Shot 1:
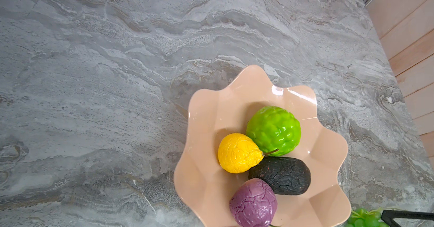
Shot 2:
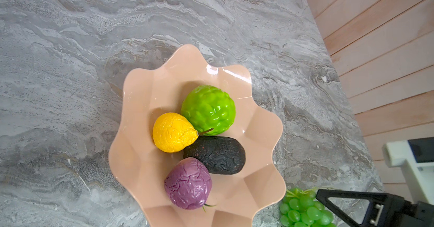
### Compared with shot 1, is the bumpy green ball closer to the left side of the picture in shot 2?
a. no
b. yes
b.

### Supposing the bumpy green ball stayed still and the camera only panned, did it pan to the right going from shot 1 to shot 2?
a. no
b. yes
b.

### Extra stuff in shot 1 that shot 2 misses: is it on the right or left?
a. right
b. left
b.

